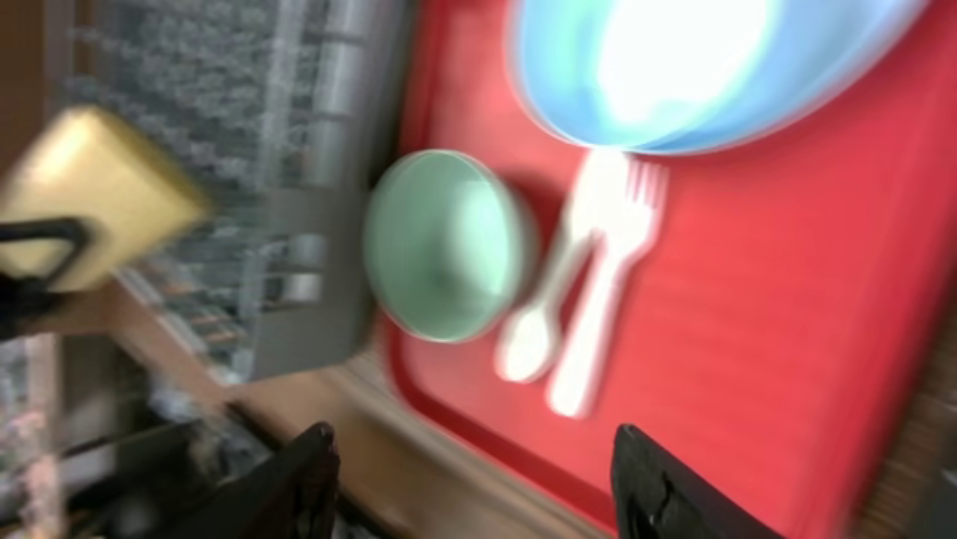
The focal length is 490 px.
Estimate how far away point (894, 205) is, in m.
0.206
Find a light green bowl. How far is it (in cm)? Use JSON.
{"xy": [450, 238], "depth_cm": 35.3}
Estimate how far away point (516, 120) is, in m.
0.314
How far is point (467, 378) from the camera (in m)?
0.355
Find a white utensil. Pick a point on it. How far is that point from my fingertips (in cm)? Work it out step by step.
Where the fingertips would meet: at (472, 446), depth ~ 9.5 cm
White utensil: at (633, 210), depth ~ 26.7 cm
Ahead = object depth - fingertip depth = 26.7 - 9.5 = 17.2 cm
Right of the fingertips ~ 8.8 cm
Down from the fingertips ~ -6.7 cm
Distance = sqrt(ahead**2 + right**2 + down**2) = sqrt(17.2**2 + 8.8**2 + (-6.7)**2) = 20.4 cm
